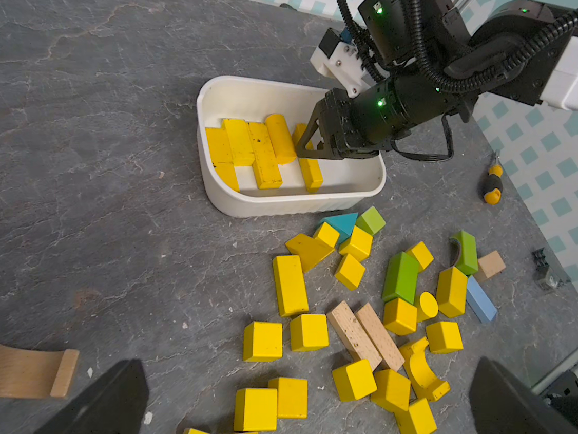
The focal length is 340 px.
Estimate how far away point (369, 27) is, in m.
0.323
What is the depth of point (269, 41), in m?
0.598
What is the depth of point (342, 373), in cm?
35.5
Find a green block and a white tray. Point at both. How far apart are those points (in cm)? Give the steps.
Green block: pixel (401, 271), depth ≈ 44.8 cm
White tray: pixel (230, 98), depth ≈ 42.5 cm
Offset in the image plane ≈ 30.0 cm
Depth offset = 44.8 − 42.5 = 2.3 cm
Total distance = √(offset in the image plane² + depth offset²) = √(30.0² + 2.3²) = 30.1 cm
